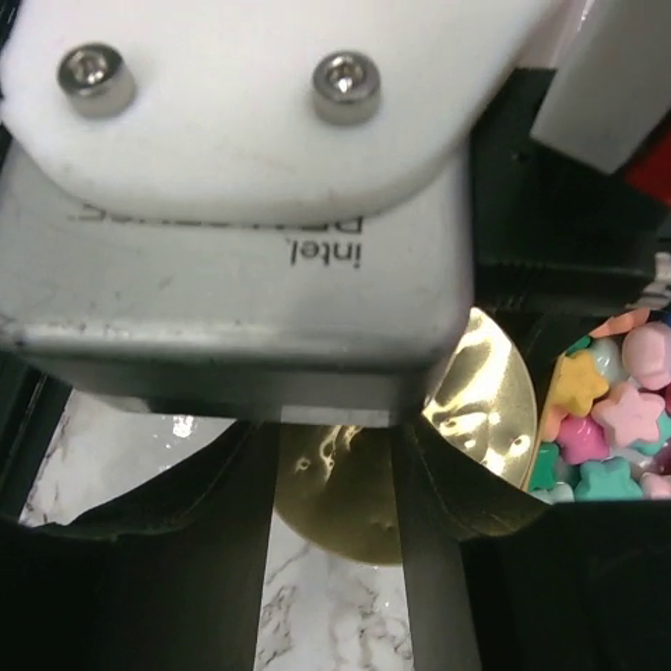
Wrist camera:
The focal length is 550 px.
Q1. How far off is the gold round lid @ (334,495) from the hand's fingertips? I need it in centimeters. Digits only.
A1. 2.4

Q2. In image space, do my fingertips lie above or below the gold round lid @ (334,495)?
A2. above

